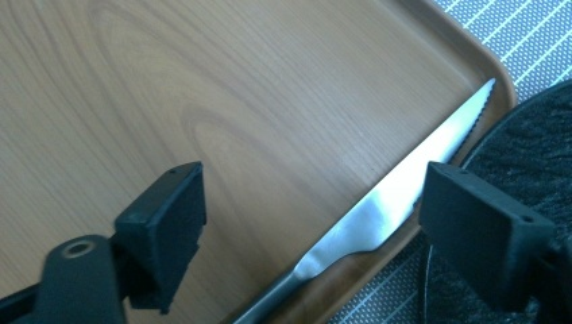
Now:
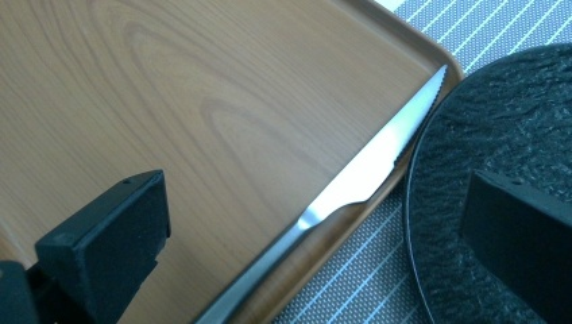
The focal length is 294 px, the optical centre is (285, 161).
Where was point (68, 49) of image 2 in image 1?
[18, 28]
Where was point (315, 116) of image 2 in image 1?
[321, 136]
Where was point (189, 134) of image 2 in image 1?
[168, 151]
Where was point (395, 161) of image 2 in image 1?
[415, 202]
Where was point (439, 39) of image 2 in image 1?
[486, 38]
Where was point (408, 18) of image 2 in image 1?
[449, 5]
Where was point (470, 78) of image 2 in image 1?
[525, 106]
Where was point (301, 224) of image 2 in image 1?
[297, 273]
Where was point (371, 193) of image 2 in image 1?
[383, 241]
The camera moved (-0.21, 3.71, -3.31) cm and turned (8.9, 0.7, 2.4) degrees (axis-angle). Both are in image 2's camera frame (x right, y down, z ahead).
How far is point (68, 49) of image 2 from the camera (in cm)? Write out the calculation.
Same point in image 1: (18, 28)
Lens distortion: small
With the camera's turn undone = (18, 28) rotated by (-8.9, -0.7, -2.4) degrees = (21, 89)
Parallax in x = 21 − 68 = -47 px
Pixels from centre = 21 − 285 = -264 px
Depth = (focal length × move right − pixels from centre × move ahead) / parallax = (294 × (-0.21) − (-264) × (-3.31)) / (-47) = (-61.74 − 873.84) / (-47) = -935.58 / (-47) = 19.9 cm
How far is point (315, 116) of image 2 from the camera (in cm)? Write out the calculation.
Same point in image 1: (321, 136)
Lens distortion: small
With the camera's turn undone = (321, 136) rotated by (-8.9, -0.7, -2.4) degrees = (317, 180)
Parallax in y = 180 − 116 = 64 px
Pixels from centre = 180 − 161 = 19 px
Depth = (focal length × move down − pixels from centre × move ahead) / parallax = (294 × 3.71 − 19 × (-3.31)) / 64 = (1090.74 − (-62.89)) / 64 = 1153.63 / 64 = 18.0 cm
